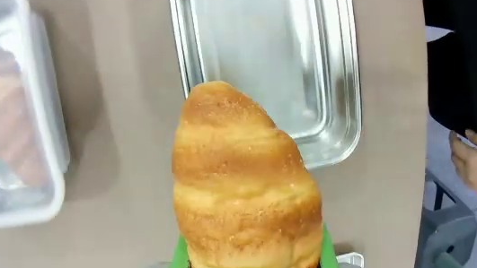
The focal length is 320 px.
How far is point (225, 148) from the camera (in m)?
0.101
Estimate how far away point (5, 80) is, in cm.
21.9
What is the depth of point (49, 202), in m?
0.221
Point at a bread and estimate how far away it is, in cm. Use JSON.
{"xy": [247, 195], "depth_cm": 10.1}
